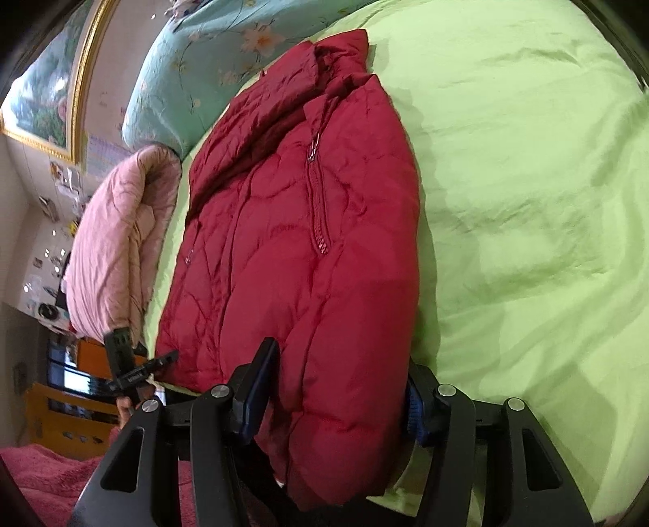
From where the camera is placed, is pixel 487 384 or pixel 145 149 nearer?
pixel 487 384

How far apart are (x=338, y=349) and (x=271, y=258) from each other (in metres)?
0.108

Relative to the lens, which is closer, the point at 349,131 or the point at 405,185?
the point at 405,185

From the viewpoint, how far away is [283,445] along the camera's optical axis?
0.095 m

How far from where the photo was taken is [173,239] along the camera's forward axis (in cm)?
65.3

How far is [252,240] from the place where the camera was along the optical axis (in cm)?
23.3

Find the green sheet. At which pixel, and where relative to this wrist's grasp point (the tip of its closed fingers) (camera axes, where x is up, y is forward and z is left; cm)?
(527, 202), offset (7.6, -3.1, -10.6)

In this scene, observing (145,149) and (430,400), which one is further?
(145,149)

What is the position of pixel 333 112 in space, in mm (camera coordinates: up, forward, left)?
(177, 227, -6)

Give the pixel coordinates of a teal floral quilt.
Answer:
[195,61]

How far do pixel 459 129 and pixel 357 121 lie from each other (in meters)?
0.084

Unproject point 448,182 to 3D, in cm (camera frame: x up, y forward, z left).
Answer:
(6.2, 14.1, -7.8)

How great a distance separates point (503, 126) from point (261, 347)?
0.676ft

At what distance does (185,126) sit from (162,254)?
0.441m

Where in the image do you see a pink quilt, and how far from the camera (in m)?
(118,243), 0.554 m

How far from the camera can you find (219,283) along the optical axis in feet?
0.970

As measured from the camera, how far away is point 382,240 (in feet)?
0.344

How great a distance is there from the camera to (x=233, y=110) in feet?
1.098

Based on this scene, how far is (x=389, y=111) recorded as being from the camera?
167mm

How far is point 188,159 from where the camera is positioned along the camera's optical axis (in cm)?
73.2
